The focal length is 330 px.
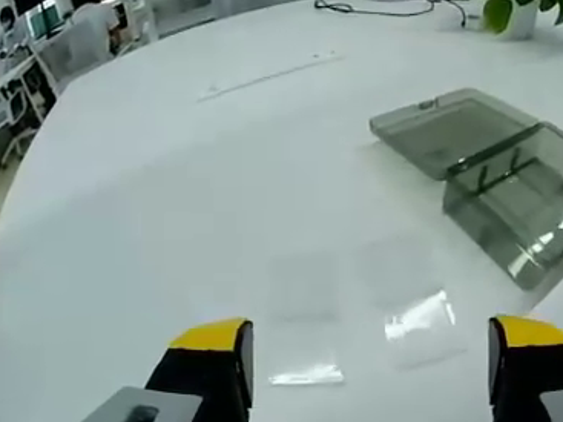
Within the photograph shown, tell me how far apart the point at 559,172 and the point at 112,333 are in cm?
47.9

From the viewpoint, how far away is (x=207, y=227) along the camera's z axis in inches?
12.31

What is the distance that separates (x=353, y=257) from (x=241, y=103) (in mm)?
318

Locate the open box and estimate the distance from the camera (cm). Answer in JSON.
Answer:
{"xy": [537, 198], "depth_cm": 24.2}

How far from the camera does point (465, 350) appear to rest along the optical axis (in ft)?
0.596

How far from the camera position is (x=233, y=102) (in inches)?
19.00

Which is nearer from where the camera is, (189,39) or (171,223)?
(171,223)

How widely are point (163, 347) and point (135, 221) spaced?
0.509 feet

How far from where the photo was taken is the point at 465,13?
689mm

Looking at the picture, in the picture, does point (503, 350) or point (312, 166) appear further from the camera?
point (312, 166)

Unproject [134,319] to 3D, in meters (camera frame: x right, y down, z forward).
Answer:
(-0.136, 0.096, 0.257)

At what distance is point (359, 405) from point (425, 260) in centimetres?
12.6

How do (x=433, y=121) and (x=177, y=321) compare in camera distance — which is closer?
(x=177, y=321)

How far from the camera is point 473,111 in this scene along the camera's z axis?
31.7cm

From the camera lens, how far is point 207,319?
24.6 cm

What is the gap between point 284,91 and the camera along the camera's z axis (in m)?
0.476

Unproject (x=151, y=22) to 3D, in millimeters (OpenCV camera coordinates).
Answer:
(-806, -995, 1496)

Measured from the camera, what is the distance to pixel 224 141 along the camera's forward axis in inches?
16.07
